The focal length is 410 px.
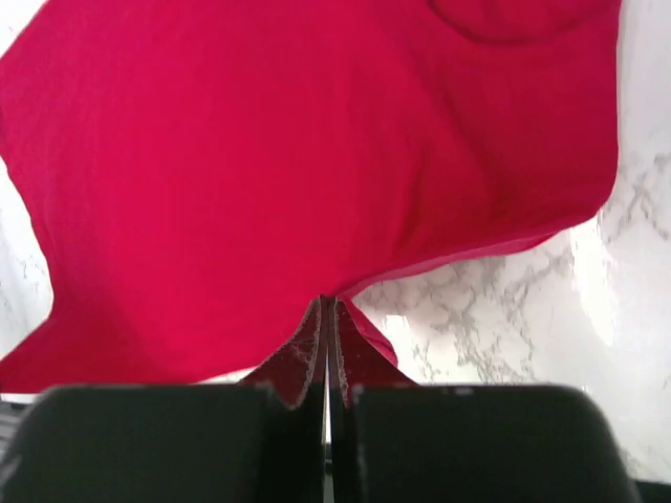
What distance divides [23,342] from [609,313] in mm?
623

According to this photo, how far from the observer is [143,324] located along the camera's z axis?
46.6 centimetres

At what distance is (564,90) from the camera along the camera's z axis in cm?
25.2

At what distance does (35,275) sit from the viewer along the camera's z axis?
1.803 feet

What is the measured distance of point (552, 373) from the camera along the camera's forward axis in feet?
0.95

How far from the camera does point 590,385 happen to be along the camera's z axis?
0.28 metres

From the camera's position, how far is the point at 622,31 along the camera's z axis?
0.24m

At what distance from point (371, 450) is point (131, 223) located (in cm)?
47.3

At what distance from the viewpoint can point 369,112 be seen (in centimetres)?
30.8

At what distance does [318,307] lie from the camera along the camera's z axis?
13.4 cm

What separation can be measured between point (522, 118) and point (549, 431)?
0.28 metres

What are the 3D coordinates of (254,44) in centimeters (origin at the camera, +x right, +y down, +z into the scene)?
(-6.6, -17.3, 33.9)

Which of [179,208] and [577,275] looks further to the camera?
[179,208]

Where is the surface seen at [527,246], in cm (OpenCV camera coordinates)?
(13.3, -0.4, 28.0)

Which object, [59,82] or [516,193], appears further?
[59,82]

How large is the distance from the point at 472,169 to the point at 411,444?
27.9cm

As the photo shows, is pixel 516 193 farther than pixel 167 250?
No

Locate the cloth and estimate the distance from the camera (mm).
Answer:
(294,157), 343 mm
